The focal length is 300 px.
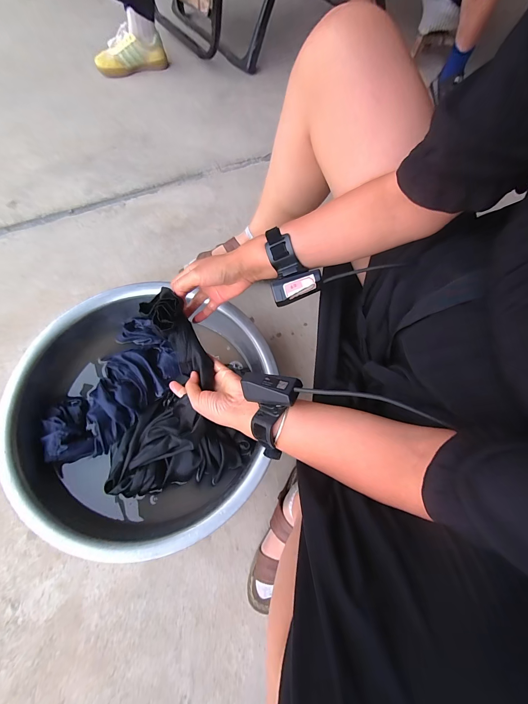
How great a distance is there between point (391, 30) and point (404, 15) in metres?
1.157

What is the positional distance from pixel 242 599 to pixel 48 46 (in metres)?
1.892

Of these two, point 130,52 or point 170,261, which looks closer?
point 170,261

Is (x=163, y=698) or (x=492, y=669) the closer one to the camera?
(x=492, y=669)

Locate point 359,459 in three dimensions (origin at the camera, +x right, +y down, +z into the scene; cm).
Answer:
(9.5, 10.7, 29.7)

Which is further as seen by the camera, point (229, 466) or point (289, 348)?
point (289, 348)

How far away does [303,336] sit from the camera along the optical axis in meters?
0.710

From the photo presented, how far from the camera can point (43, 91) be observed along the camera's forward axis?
1027 mm

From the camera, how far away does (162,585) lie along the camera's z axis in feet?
1.714

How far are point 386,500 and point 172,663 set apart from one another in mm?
499

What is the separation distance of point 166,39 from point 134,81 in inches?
11.73

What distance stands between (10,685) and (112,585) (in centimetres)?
18.7

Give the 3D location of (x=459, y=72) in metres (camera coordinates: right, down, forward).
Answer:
(0.657, -0.939, 0.998)

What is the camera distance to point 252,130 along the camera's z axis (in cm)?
100.7

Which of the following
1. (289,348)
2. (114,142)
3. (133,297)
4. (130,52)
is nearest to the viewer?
(133,297)

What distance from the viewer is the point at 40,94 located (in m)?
1.017

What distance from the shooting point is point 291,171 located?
47.4 centimetres

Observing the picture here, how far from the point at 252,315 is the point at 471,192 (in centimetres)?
49.4

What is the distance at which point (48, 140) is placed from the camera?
3.042ft

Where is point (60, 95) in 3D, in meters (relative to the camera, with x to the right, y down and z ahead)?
(-0.700, -0.881, 1.024)

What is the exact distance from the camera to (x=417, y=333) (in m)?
0.353

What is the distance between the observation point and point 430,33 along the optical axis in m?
1.101

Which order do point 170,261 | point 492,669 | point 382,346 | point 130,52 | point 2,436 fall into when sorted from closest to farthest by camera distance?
1. point 492,669
2. point 382,346
3. point 2,436
4. point 170,261
5. point 130,52
